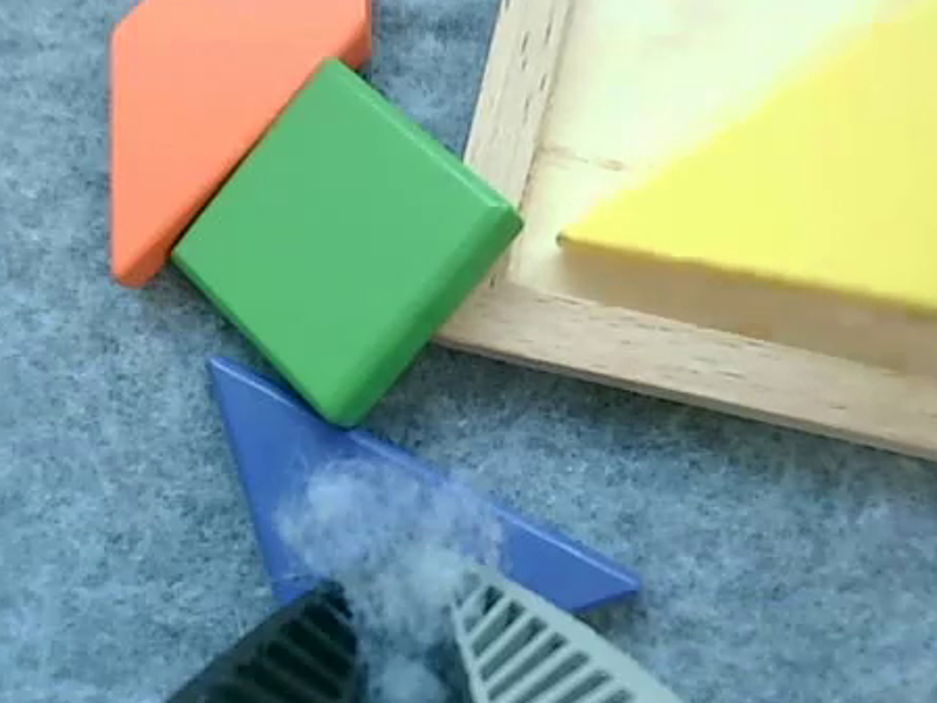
How far should the jaws open to grab the green square?

3.5 cm

Please report the distance between the lens and the square wooden tray.

13.2 cm

